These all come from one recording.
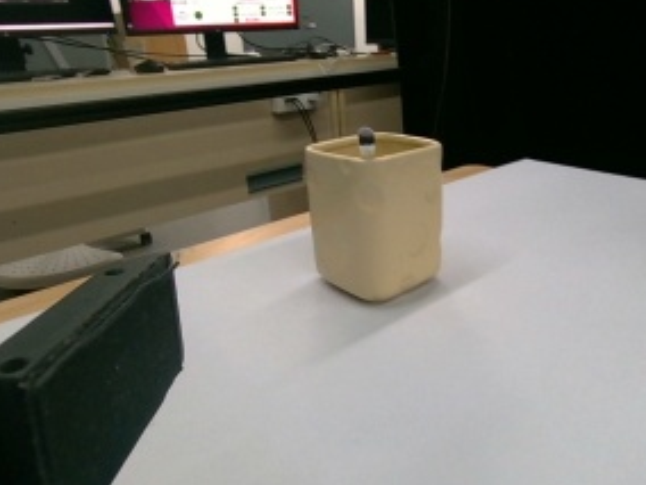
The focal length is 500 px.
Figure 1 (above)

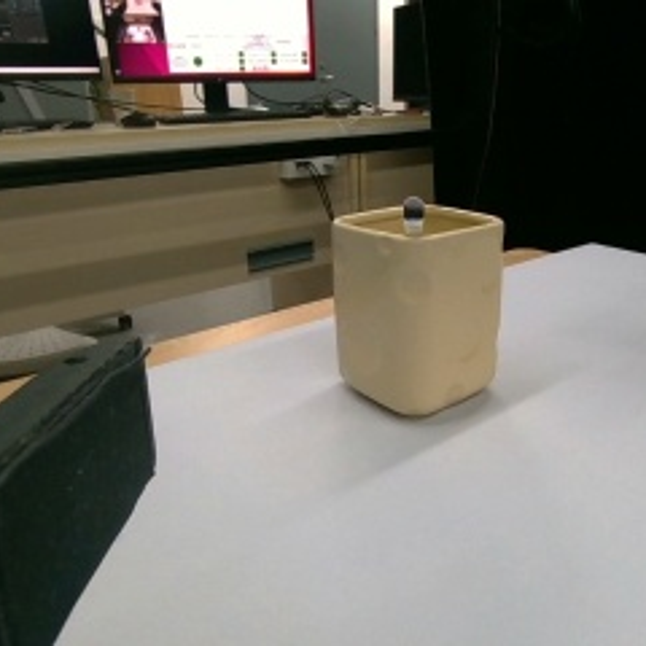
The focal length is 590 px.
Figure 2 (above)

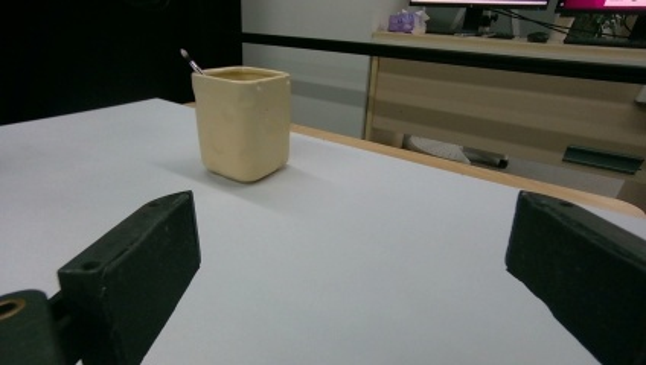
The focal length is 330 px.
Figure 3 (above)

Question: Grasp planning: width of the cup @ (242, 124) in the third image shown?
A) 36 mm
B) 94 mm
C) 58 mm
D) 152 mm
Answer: B

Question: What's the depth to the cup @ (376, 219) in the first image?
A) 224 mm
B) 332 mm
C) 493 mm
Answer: B

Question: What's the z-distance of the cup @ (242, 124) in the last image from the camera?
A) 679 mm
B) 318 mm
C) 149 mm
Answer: B

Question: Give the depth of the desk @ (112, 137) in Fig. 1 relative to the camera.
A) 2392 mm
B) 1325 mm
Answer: B

